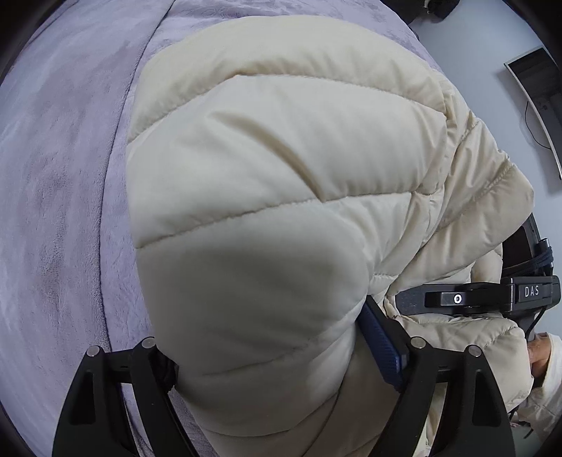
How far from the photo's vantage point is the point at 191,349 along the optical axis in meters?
0.062

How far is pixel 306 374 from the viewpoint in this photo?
7.6 centimetres

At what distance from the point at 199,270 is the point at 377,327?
0.074 meters

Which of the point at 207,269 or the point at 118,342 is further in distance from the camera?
the point at 118,342

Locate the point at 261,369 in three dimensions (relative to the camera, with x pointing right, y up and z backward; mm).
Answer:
(-8, -47, -69)

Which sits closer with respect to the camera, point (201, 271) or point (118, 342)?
point (201, 271)

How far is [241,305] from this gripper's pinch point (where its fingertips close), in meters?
0.073

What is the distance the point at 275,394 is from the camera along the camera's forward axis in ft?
0.238

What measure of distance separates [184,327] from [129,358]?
39 millimetres

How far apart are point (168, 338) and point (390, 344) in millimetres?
82

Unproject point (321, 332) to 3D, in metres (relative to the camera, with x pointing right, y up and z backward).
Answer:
(0.014, -0.034, -0.073)

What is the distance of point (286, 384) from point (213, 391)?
3.0 cm

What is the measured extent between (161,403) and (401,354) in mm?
86

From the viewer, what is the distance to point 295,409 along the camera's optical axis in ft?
0.250

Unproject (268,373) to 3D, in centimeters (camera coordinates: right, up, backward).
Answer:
(-0.5, -4.9, -6.9)

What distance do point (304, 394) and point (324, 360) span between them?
19 mm

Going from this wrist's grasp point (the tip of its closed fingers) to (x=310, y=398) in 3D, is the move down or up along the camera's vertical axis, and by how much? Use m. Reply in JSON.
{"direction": "down", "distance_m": 0.037}

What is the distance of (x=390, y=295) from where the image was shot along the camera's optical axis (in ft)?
0.438

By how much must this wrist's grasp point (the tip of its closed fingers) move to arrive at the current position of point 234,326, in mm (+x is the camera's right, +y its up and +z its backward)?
(-14, 9, 70)

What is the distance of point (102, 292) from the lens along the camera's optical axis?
0.403 feet

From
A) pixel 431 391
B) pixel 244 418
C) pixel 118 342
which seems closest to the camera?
pixel 431 391

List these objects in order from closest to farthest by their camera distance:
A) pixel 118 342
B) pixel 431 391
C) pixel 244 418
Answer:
pixel 431 391
pixel 244 418
pixel 118 342

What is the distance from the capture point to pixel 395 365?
0.207 feet

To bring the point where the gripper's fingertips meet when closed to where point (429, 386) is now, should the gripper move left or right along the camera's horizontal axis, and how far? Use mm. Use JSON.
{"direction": "right", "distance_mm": 50}

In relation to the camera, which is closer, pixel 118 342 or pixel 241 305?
pixel 241 305

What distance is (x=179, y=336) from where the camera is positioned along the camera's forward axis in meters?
0.060

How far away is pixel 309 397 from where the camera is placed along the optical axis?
7.8cm
